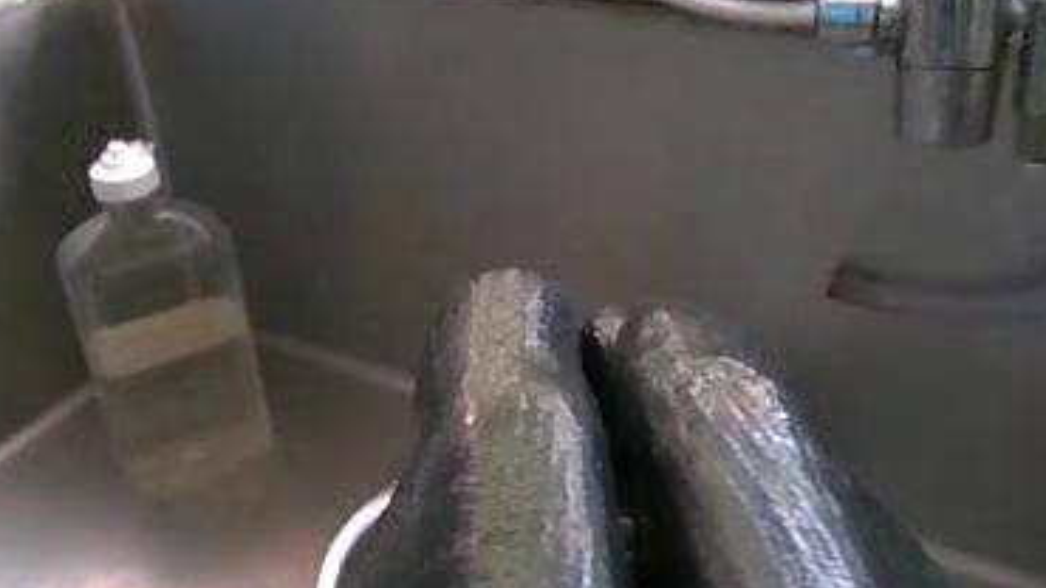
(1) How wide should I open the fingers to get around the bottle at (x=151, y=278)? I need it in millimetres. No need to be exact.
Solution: I'd put it at 75 mm.
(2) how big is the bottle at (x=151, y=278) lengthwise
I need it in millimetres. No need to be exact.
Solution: Roughly 175 mm at its longest.
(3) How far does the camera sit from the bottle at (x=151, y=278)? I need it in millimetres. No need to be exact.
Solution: It's 499 mm away.
